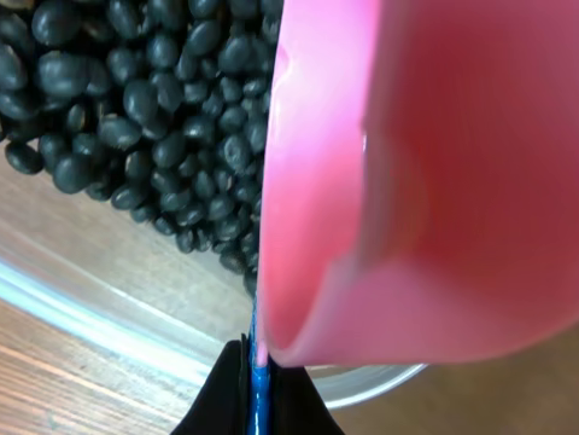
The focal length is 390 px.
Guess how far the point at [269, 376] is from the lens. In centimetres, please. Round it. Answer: about 7 centimeters
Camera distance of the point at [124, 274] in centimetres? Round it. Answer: about 17 centimeters
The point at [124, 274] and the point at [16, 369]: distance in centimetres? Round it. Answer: about 8 centimeters
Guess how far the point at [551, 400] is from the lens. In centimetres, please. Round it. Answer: about 31 centimeters
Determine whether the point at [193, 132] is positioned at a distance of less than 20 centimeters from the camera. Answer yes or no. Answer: yes
